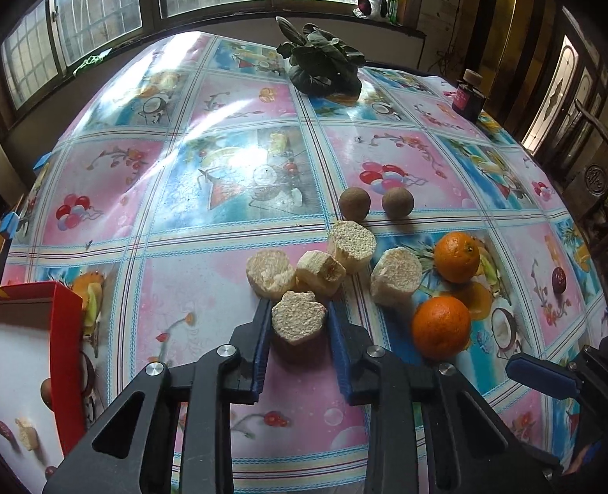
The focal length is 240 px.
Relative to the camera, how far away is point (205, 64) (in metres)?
0.27

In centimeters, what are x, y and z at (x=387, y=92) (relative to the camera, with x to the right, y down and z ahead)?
(13.9, -25.5, 31.9)

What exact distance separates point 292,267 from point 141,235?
120 mm

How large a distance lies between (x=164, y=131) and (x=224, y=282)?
200 millimetres

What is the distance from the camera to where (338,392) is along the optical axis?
0.11 metres

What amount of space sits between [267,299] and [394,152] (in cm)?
19.0

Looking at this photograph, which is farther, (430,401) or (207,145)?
(207,145)

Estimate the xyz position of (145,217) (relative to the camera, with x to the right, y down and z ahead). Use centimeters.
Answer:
(-12.5, -2.4, 15.9)

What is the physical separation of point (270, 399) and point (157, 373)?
63 mm

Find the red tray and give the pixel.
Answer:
(65, 346)

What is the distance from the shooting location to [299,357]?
115 millimetres

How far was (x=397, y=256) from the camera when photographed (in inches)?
4.69

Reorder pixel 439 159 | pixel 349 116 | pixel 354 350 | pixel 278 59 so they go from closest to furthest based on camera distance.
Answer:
pixel 354 350 < pixel 439 159 < pixel 349 116 < pixel 278 59

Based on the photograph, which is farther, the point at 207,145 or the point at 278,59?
the point at 278,59

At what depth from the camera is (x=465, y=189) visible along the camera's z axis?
0.20 metres

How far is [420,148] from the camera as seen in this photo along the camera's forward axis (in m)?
0.23

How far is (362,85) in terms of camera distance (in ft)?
1.00

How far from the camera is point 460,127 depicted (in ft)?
0.93
